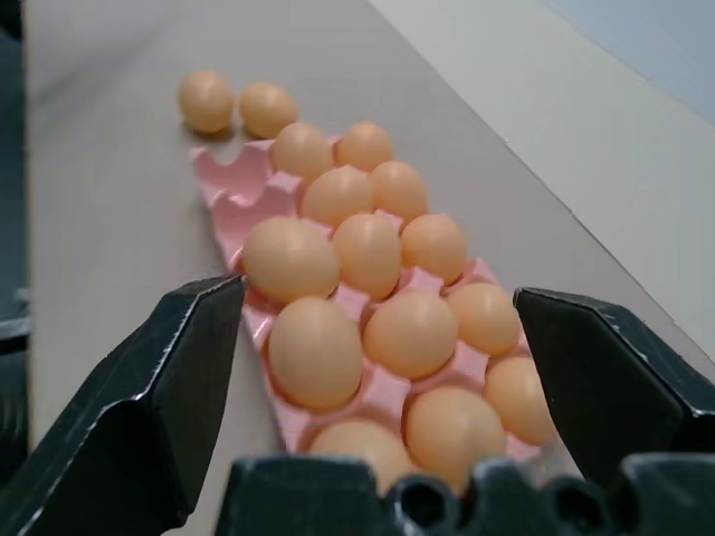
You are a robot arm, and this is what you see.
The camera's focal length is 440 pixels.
(1) Estimate the camera's range to the point at x=218, y=266. No need to be exact.
Solution: approx. 0.26 meters
(2) Measure the point at x=317, y=377 to the point at x=218, y=266, straight line. No need to be exact.
Solution: approx. 0.11 meters
(3) Estimate the camera's range to the point at x=501, y=162. No need to be exact.
Solution: approx. 0.40 meters
(4) How far is the point at x=451, y=427 from the point at x=270, y=239? No need to be exact.
Solution: approx. 0.11 meters
(5) Which sits in front relative to the camera, the point at x=236, y=241 or the point at x=199, y=85?
Solution: the point at x=236, y=241
(6) Based on this photo, what's the distance between the point at x=199, y=85 and the point at x=501, y=162? No need to be exact.
Solution: approx. 0.26 meters
